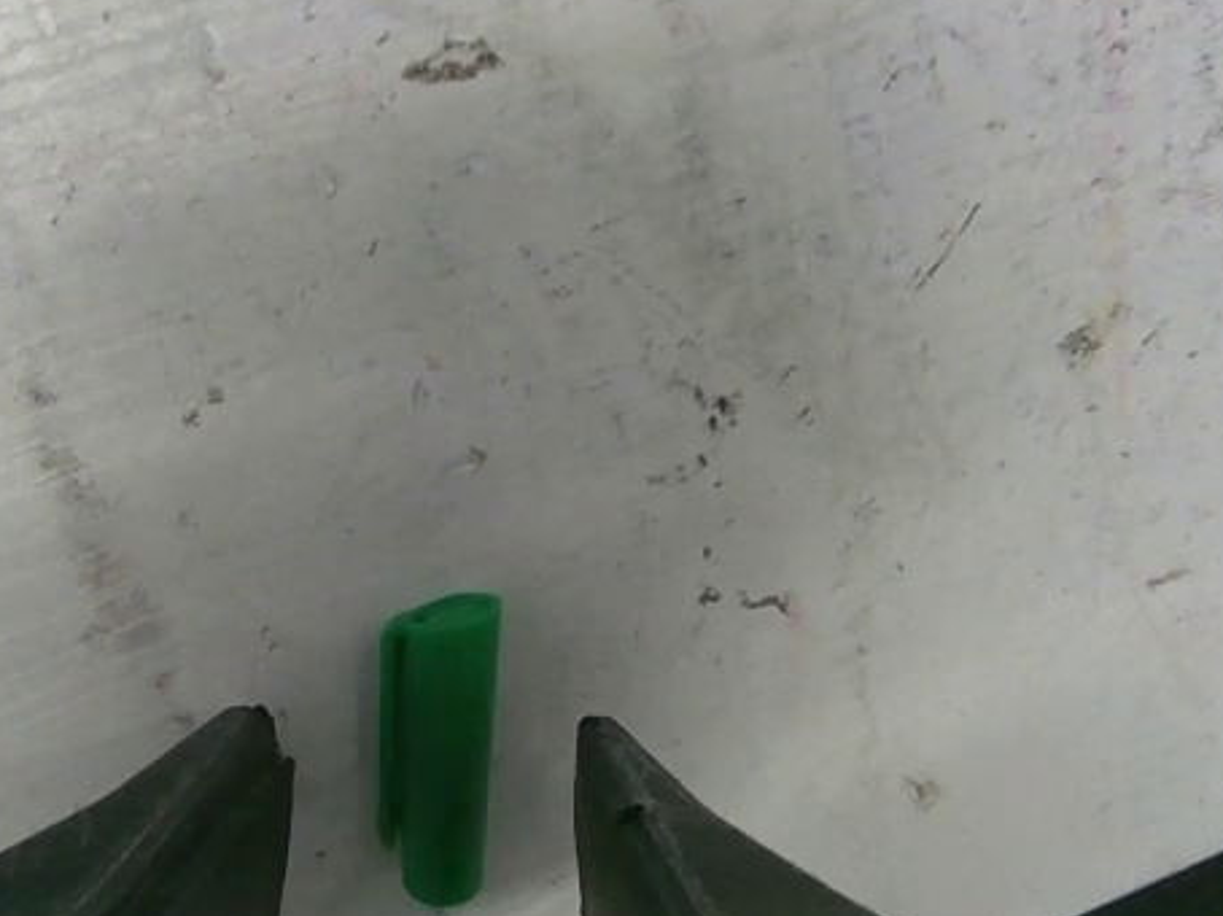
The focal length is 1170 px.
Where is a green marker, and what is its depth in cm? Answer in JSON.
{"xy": [437, 639], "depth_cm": 14.8}
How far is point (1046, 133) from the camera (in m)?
0.151
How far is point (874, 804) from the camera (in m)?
0.180
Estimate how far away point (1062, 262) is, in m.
0.157
